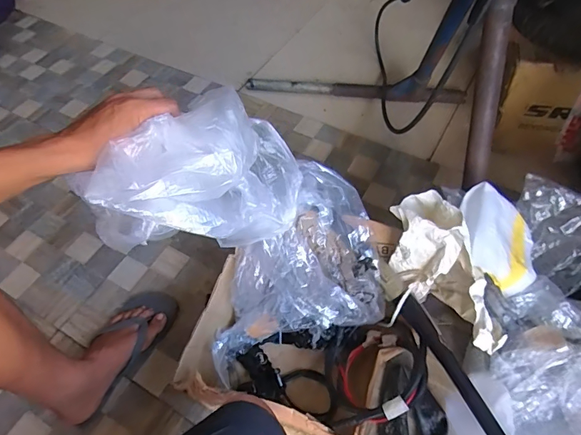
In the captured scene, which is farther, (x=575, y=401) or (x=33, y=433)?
(x=33, y=433)

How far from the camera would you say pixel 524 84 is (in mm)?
923

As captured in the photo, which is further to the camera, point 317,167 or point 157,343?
point 157,343

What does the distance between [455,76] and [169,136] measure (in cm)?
98.7

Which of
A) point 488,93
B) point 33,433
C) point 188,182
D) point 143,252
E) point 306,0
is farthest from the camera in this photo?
point 306,0

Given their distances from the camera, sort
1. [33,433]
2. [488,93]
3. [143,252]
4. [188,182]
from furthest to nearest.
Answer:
[143,252], [33,433], [488,93], [188,182]

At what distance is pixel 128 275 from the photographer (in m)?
0.891

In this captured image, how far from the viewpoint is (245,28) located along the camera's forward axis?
162.0 cm

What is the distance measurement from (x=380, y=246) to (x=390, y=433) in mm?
313

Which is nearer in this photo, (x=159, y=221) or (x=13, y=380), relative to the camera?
(x=159, y=221)

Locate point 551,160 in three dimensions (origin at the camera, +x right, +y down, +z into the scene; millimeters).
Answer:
(662, -144, 1030)

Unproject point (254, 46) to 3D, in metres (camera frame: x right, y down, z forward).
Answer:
(-0.145, -0.687, 1.630)

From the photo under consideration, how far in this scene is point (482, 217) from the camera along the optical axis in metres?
0.597

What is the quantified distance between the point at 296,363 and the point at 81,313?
1.523 feet

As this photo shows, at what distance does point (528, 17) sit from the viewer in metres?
0.914

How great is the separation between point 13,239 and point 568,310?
3.706 ft

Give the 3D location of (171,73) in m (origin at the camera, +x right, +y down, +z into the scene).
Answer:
(-0.381, -0.461, 1.300)

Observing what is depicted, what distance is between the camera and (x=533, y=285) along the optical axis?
0.623m

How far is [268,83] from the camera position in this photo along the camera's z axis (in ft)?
4.064

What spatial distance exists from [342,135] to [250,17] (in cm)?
80.7

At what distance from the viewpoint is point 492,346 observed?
1.836 feet

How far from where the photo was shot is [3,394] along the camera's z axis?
73.7 cm

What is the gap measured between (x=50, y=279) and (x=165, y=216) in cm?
60.3
